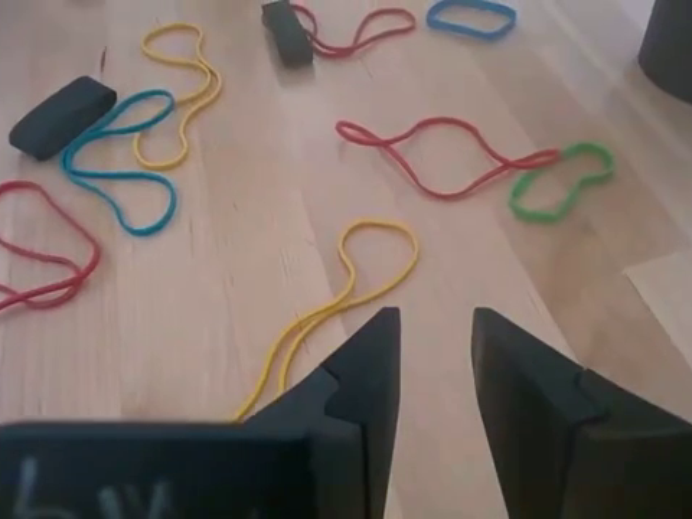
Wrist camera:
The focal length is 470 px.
Q1. How long is the small black block at <58, 120> physically, in inches?
A1. 2.3in

